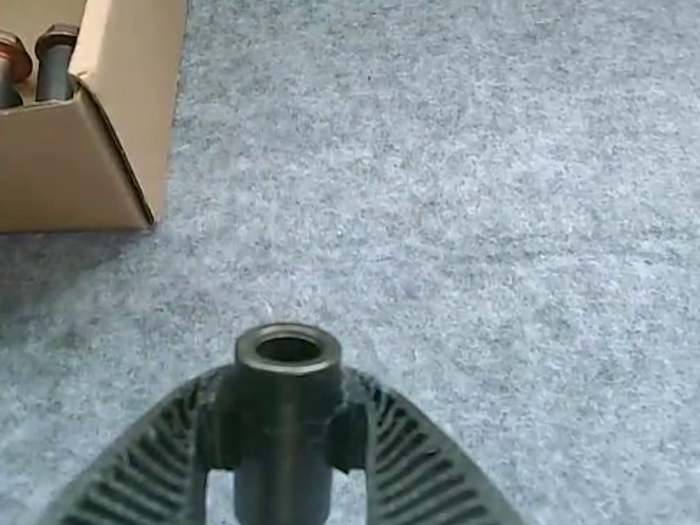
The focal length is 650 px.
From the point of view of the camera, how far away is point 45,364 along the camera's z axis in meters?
0.178

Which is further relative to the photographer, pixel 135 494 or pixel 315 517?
pixel 315 517

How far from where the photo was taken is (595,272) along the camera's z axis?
193 millimetres

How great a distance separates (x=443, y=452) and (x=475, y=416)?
77 millimetres

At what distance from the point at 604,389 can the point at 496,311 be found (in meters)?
0.034

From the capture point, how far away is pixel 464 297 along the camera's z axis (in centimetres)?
18.9

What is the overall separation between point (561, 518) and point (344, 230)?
0.319 ft

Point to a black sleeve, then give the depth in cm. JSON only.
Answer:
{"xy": [283, 475], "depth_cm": 11.2}

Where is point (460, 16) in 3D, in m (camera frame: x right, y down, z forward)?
(0.041, -0.092, 0.245)

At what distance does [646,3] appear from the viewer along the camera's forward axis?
0.248 meters

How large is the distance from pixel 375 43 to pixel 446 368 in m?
0.125

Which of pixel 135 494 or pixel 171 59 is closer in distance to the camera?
pixel 135 494

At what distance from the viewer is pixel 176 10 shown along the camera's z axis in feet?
0.745

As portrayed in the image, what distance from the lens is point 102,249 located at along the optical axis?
0.196 meters

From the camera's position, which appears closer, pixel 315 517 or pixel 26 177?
pixel 315 517

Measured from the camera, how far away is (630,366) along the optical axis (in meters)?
0.179

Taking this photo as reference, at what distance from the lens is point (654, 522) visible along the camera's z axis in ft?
0.526

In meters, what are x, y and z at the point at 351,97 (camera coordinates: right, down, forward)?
(0.000, -0.057, 0.226)
